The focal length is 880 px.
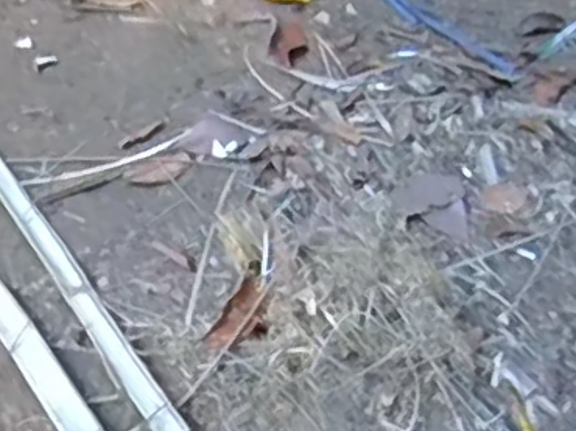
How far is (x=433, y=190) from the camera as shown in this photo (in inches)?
45.37

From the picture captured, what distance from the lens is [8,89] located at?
127.0 cm

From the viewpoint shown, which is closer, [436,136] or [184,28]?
[436,136]

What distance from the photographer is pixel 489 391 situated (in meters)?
0.916

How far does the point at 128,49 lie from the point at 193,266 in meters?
0.491

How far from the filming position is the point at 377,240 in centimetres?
99.3

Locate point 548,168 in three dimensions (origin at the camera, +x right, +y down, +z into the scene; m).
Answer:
(0.364, -0.065, 1.213)

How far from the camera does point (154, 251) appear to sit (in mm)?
1047

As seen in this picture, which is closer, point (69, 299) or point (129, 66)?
point (69, 299)

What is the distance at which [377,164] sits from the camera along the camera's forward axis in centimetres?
117.3

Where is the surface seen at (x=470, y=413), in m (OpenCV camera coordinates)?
(0.190, 0.205, 0.901)

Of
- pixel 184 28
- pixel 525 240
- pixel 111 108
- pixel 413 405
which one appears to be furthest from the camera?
pixel 184 28

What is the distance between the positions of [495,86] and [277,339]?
0.615 metres

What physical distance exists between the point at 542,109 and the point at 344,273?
534 mm

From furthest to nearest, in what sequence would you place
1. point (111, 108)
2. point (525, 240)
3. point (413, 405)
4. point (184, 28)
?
1. point (184, 28)
2. point (111, 108)
3. point (525, 240)
4. point (413, 405)

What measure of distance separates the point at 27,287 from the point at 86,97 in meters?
0.380

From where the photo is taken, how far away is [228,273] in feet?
3.300

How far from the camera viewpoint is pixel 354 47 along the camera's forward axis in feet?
4.658

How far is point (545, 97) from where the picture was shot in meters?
1.340

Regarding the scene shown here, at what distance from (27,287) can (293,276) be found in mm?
296

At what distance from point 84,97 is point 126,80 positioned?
0.237 ft

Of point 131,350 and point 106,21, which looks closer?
point 131,350

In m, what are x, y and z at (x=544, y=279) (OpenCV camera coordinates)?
(0.320, 0.080, 1.086)
